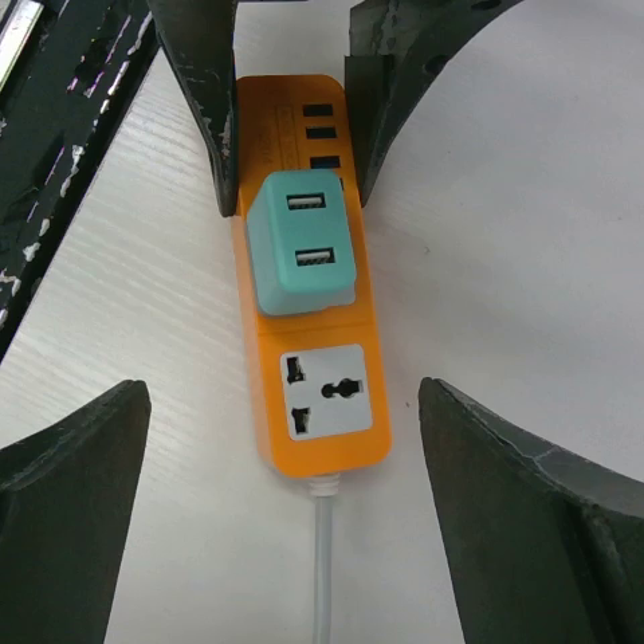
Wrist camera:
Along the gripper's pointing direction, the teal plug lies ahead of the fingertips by 5 cm.
